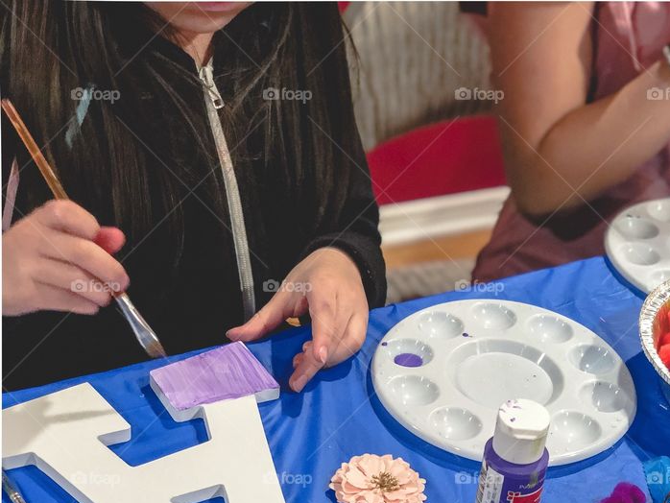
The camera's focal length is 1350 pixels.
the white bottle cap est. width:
31 millimeters
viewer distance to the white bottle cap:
634 millimeters
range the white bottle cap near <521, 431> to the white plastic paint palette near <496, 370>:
174 millimeters
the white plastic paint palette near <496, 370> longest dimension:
157 millimeters
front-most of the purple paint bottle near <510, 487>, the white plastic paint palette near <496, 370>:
The purple paint bottle
